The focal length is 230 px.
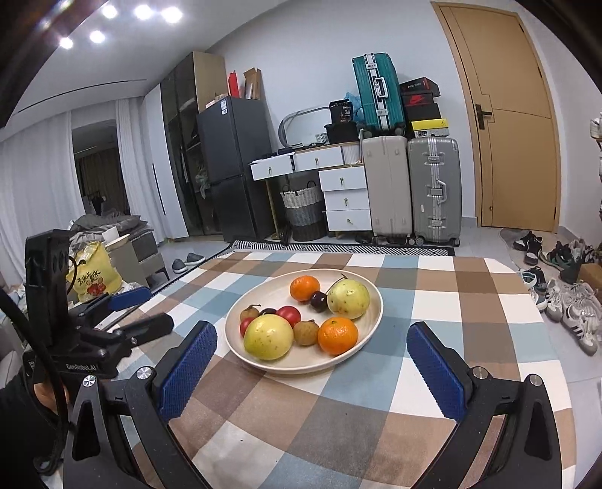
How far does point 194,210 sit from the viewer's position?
2784 millimetres

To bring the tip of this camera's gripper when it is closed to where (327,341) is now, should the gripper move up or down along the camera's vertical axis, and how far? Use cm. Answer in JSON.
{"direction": "down", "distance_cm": 4.8}

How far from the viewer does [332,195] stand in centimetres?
182.0

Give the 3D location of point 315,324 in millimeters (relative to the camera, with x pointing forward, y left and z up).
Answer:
(261, -4, -76)

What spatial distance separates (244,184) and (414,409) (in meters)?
2.204

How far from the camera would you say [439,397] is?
0.067 m

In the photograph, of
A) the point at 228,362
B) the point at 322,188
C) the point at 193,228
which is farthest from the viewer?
the point at 193,228

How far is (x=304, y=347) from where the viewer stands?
25.9 cm

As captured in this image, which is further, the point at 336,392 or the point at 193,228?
the point at 193,228

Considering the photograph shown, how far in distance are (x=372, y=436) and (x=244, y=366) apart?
16.5 cm

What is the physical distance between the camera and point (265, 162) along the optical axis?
187.8 centimetres

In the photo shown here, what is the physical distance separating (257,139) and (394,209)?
1.503m

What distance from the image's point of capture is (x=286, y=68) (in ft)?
5.779

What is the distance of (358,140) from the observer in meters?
1.584

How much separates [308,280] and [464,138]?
6.732ft

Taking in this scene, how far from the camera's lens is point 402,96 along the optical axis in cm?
132.6

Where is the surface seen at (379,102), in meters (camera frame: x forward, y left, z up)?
(1.346, -0.491, 1.141)

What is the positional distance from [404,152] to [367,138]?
11.93 inches

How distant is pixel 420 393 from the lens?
17.3cm

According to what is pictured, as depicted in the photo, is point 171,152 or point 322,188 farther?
point 171,152

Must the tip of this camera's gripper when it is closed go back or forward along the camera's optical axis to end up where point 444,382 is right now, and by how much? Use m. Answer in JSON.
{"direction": "back", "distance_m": 0.062}

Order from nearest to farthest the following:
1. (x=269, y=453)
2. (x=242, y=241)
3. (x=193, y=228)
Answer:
(x=269, y=453) → (x=242, y=241) → (x=193, y=228)

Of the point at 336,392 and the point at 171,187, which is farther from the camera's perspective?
the point at 171,187

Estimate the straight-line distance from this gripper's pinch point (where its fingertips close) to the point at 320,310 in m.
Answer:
0.187

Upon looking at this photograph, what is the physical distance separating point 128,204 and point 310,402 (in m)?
4.007

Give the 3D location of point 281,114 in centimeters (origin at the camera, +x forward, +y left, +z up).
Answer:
(204.2, 31.9, 151.1)

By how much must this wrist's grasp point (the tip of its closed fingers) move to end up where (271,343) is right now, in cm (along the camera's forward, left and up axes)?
(9.6, 4.4, -5.0)
